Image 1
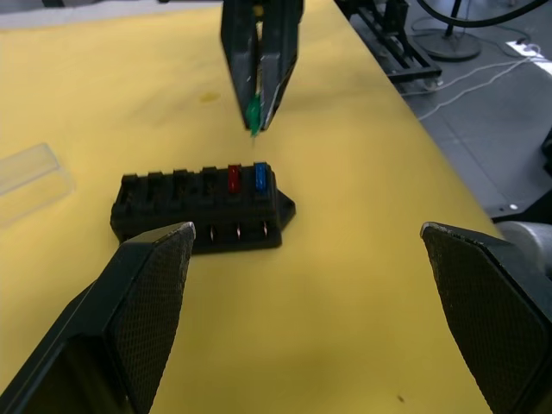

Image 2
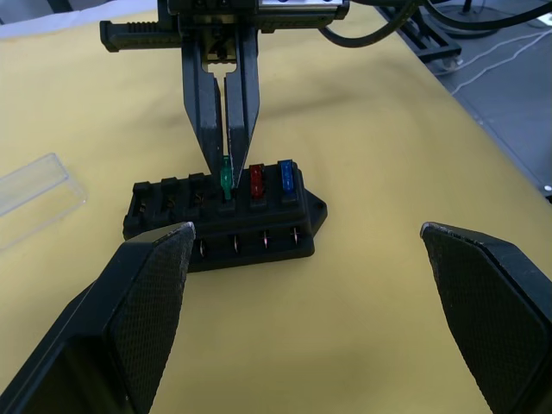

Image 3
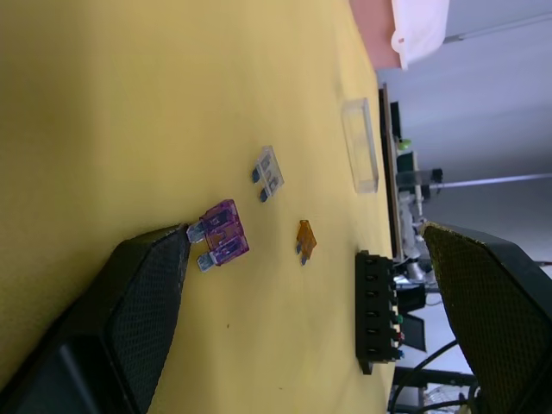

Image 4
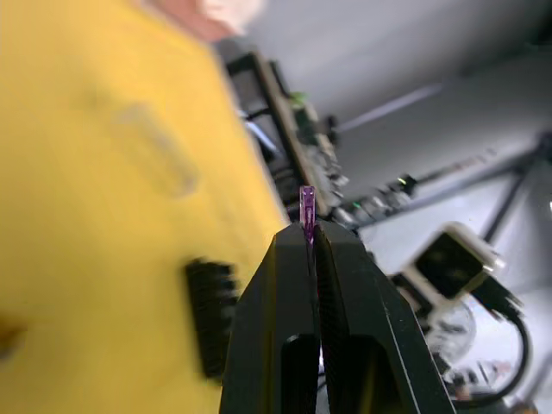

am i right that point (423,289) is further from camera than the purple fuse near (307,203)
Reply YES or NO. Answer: YES
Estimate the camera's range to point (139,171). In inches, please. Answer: 11.1 inches
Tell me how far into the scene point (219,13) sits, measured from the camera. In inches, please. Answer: 23.4 inches
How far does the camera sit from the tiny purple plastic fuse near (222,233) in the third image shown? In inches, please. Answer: 4.0 inches
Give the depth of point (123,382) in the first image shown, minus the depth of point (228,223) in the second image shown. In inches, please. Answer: -4.1 inches
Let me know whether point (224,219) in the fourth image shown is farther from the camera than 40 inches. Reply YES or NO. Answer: NO
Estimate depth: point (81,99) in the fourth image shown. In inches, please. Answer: 9.8 inches
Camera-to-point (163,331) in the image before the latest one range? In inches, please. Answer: 2.9 inches
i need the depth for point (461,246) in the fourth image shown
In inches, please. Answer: 9.9 inches
